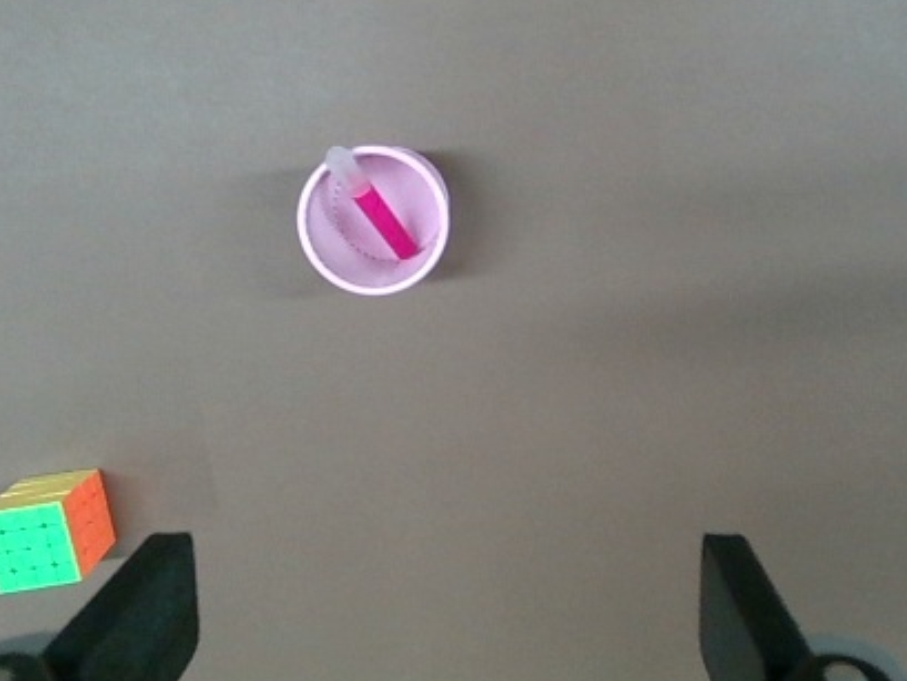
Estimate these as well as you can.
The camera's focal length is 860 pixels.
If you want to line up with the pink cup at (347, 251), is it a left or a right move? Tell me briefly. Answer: It's left for the pink cup at (347, 251).
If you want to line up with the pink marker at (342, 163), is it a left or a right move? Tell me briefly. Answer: It's left for the pink marker at (342, 163).
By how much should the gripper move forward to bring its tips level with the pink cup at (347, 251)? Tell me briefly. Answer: Looks like 42.9 centimeters.
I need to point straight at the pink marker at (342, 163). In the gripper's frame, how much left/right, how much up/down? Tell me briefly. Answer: You'd move 8.3 centimeters left and 9.0 centimeters up.
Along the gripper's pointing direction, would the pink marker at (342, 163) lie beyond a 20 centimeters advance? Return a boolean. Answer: true
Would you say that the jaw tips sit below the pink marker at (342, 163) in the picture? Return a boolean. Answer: True.
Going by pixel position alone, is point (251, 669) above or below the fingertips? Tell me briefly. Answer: In the shot, point (251, 669) is below the fingertips.
